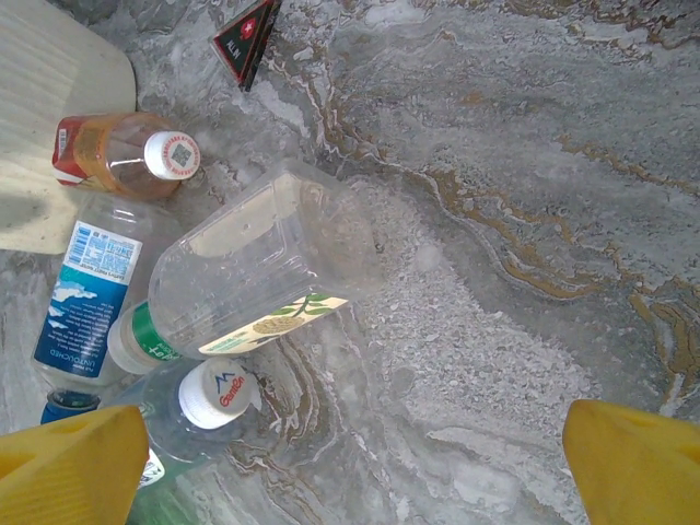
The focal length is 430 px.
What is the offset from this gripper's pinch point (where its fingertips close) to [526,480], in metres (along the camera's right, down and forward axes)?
(0.062, 0.042, 0.058)

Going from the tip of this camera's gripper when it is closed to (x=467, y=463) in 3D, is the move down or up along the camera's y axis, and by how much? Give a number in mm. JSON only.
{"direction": "down", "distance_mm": 42}

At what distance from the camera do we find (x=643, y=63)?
6.02 inches

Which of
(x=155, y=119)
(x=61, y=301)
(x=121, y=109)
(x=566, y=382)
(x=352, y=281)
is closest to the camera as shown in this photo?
(x=566, y=382)

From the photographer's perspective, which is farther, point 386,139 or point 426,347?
point 386,139

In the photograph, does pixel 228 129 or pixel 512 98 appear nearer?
pixel 512 98

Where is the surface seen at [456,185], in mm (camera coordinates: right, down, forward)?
(46, -34, 188)

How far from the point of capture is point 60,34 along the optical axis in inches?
13.39

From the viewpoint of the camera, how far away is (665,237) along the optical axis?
0.140 metres

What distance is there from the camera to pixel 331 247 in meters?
0.173

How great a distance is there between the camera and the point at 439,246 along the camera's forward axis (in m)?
0.187

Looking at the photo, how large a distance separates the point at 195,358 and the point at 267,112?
159mm

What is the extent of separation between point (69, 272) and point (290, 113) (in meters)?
0.164

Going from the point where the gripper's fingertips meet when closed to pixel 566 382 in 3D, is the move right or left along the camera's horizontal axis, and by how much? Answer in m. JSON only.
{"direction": "right", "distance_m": 0.075}

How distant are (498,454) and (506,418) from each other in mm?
14

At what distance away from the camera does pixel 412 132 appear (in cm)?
20.6

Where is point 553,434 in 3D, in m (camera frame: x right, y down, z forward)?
(0.071, 0.060, 0.149)

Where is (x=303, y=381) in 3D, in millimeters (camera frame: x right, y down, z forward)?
(-24, 60, 217)

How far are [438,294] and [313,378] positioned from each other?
0.256ft

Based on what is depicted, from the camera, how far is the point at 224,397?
0.203 m

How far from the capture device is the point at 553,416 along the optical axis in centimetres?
15.0

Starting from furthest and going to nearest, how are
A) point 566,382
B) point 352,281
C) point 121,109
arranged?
point 121,109
point 352,281
point 566,382

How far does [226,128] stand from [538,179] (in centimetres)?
21.3

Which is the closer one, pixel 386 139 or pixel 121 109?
pixel 386 139

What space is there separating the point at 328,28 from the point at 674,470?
263mm

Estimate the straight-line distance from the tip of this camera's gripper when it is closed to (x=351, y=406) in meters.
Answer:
0.110

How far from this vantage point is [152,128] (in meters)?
0.276
